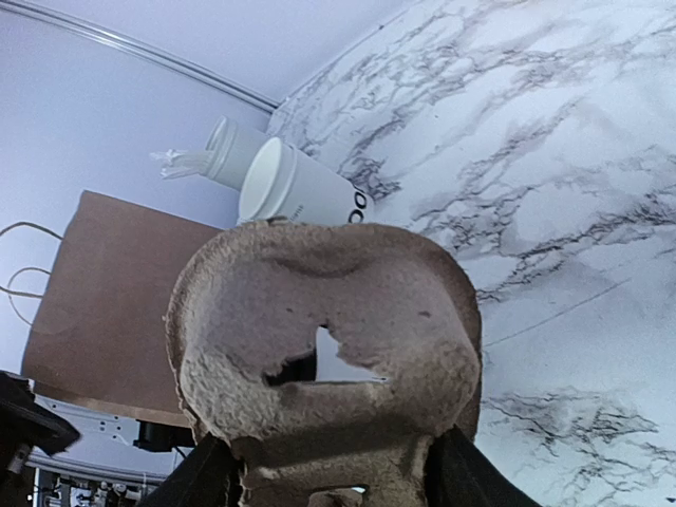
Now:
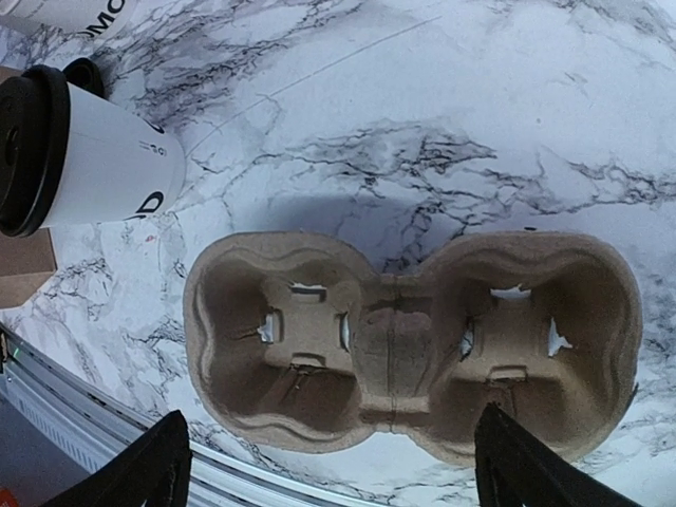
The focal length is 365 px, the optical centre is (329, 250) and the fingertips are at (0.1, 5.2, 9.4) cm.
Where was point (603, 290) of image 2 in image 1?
out of view
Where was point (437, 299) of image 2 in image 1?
out of view
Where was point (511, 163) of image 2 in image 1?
[670, 438]
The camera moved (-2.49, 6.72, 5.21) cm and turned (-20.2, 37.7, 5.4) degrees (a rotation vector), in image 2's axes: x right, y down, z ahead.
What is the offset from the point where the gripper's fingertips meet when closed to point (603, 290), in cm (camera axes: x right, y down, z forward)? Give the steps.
In image 1: out of view, so can't triangulate
Depth by eye ≈ 12.2 cm
Right of the camera ≈ 11.5 cm
Down from the camera ≈ 1.7 cm
Offset = (right, down, depth) - fingertips = (11.5, 1.7, 12.2) - (0.1, 5.2, 9.4) = (11.4, -3.5, 2.8) cm
Between the fingers? no
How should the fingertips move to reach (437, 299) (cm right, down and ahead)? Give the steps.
In image 1: out of view, so can't triangulate
Depth by eye ≈ 14.4 cm
Right of the camera ≈ 4.4 cm
Down from the camera ≈ 2.0 cm
Offset = (right, down, depth) - fingertips = (4.4, 2.0, 14.4) - (0.1, 5.2, 9.4) = (4.3, -3.2, 5.0) cm
Between the fingers? no
